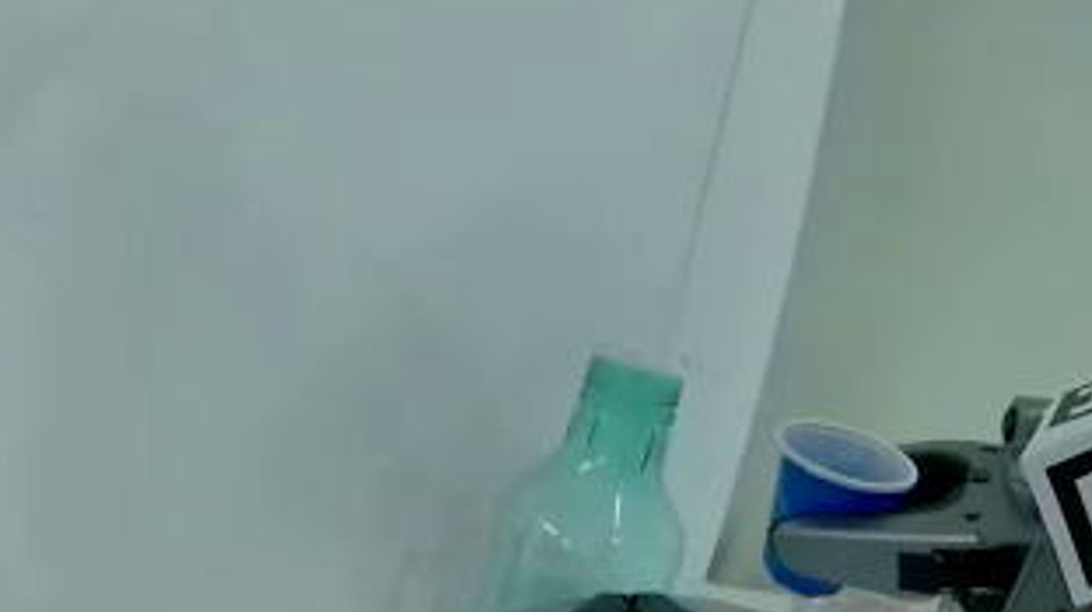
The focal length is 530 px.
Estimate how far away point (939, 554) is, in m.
0.185
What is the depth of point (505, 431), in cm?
44.5
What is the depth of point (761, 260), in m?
0.462
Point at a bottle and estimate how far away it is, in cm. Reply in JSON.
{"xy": [603, 487], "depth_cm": 31.3}
